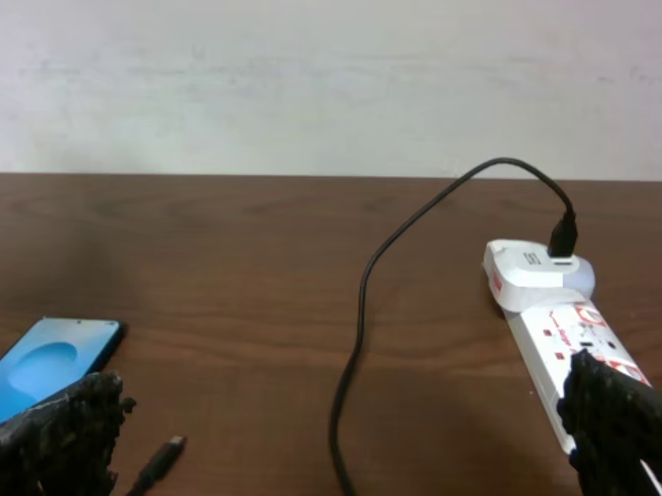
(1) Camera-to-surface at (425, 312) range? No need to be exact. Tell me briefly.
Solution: About 368 millimetres.
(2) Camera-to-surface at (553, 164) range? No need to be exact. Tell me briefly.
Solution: About 577 millimetres.
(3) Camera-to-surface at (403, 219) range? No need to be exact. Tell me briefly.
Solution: About 504 millimetres.
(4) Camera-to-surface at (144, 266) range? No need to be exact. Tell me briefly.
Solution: About 432 millimetres.
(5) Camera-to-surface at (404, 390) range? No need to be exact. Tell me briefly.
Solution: About 301 millimetres.
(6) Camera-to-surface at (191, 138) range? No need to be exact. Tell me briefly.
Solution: About 593 millimetres.
